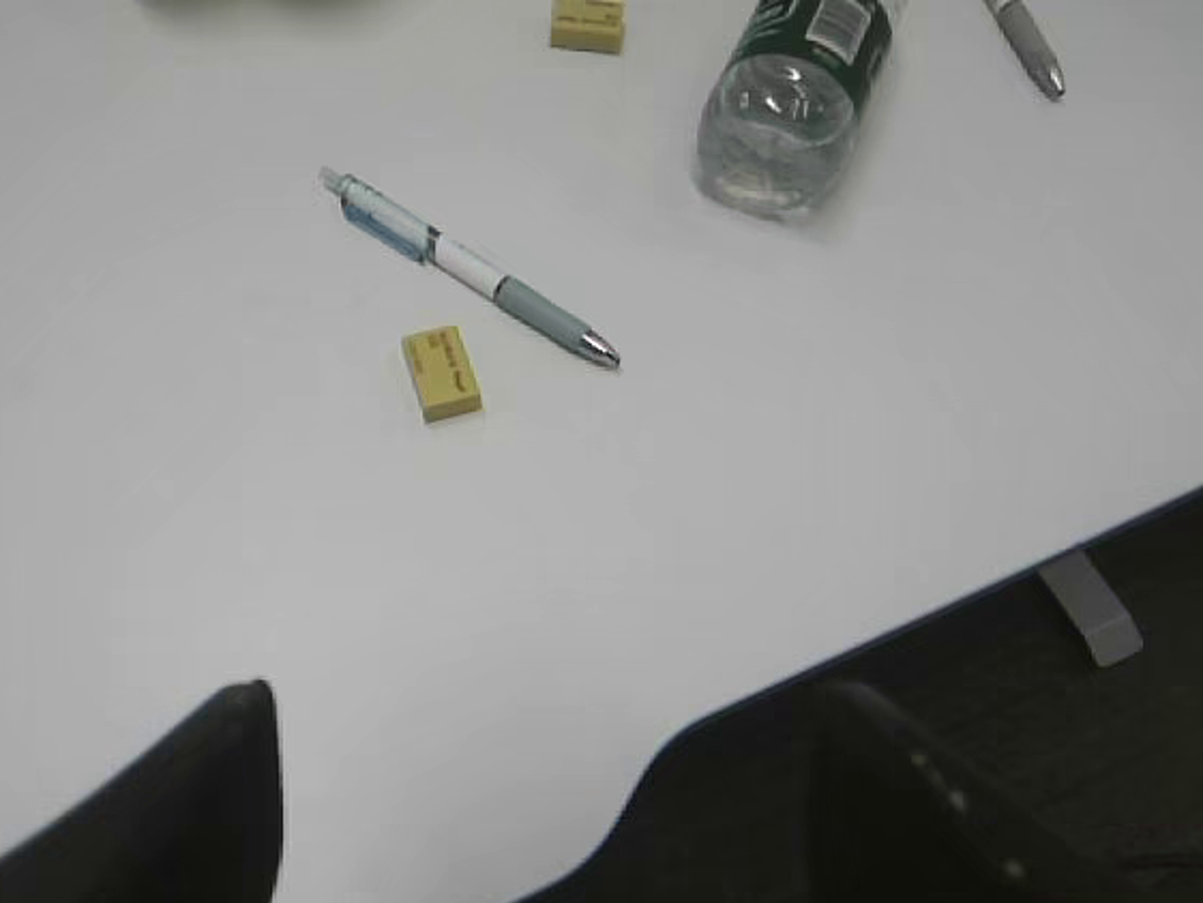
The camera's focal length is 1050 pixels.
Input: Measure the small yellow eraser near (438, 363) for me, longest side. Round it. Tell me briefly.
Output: The estimated length of the small yellow eraser near (438, 363) is 0.03 metres.
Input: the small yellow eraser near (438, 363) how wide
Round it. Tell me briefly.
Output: The estimated width of the small yellow eraser near (438, 363) is 0.02 metres.
